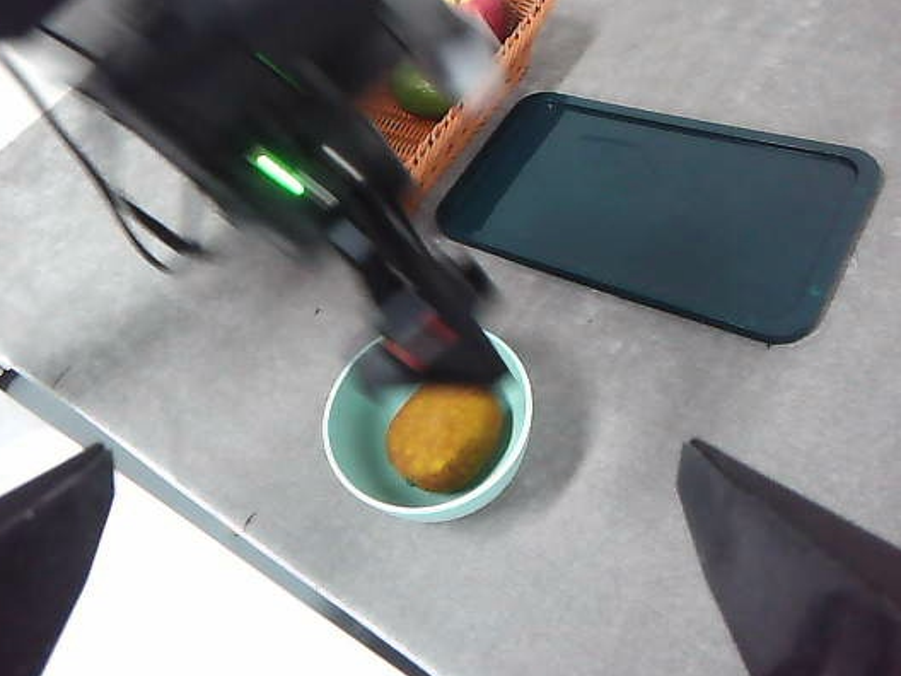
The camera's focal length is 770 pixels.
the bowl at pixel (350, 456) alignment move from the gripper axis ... 3 cm left, then 18 cm down
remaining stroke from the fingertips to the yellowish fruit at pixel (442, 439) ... 26 cm
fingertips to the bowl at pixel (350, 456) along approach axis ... 27 cm
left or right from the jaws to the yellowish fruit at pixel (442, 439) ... right
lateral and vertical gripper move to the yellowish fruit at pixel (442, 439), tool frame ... 3 cm right, then 16 cm down
